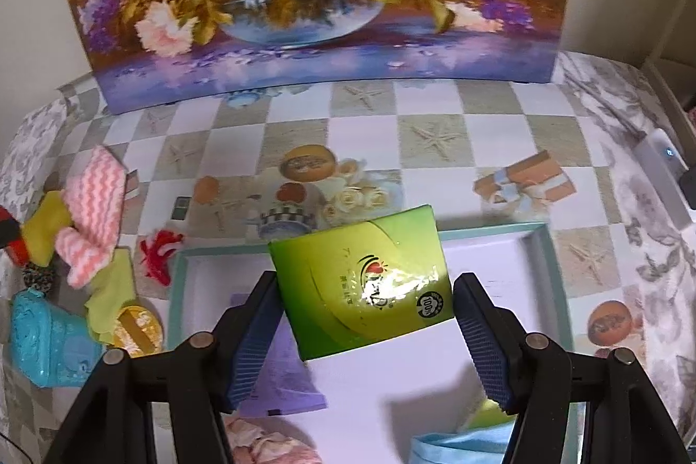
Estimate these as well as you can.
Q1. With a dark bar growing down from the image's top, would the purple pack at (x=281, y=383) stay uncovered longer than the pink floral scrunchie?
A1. no

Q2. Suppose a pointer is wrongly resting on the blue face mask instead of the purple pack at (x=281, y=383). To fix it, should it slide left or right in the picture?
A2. left

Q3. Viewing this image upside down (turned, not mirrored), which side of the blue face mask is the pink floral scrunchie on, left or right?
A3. right

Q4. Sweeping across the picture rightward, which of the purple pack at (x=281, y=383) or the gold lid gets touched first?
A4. the gold lid

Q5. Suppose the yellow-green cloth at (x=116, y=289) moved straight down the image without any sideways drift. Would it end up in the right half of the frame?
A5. no

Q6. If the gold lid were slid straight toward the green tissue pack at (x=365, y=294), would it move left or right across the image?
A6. right

